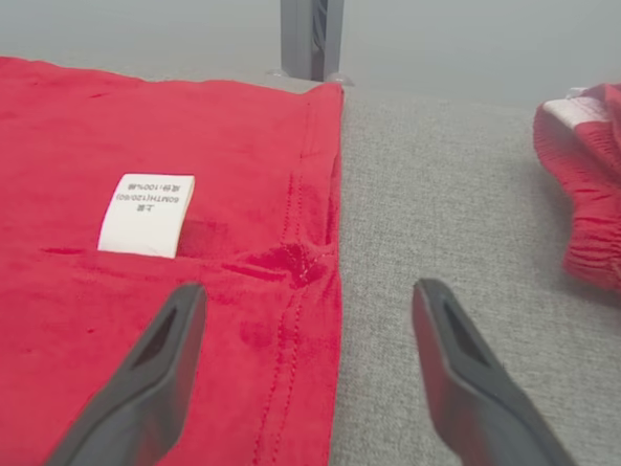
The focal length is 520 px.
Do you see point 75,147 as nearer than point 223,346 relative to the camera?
No

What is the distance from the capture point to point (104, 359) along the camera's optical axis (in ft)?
0.46

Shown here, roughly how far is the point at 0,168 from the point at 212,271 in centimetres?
12.6

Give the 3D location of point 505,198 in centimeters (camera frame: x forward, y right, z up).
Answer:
(22.8, 8.5, 1.5)

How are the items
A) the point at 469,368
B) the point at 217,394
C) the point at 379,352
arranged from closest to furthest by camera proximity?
the point at 469,368, the point at 217,394, the point at 379,352

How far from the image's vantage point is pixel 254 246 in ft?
0.61

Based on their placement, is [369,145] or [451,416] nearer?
[451,416]

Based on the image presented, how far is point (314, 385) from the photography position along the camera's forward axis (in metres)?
0.14

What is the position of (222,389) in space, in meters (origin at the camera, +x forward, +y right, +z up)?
(0.136, -0.024, -0.042)

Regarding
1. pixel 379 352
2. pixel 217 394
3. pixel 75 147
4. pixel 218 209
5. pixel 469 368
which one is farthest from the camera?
pixel 75 147

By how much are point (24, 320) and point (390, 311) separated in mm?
110

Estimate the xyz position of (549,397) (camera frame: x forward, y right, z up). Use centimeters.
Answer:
(15.0, 6.9, -4.8)

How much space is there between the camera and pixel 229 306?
154 millimetres

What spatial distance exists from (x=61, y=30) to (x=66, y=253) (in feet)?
1.97

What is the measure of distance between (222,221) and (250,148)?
5.8 cm

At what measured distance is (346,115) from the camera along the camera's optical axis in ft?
0.93

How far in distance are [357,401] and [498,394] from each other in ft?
0.24

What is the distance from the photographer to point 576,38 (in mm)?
539

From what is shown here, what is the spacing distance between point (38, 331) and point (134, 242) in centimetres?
3.8

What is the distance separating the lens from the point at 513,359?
6.25 inches

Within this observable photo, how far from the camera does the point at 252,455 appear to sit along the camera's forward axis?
0.12 meters

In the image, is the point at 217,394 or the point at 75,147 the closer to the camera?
the point at 217,394

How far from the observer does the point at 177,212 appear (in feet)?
0.55
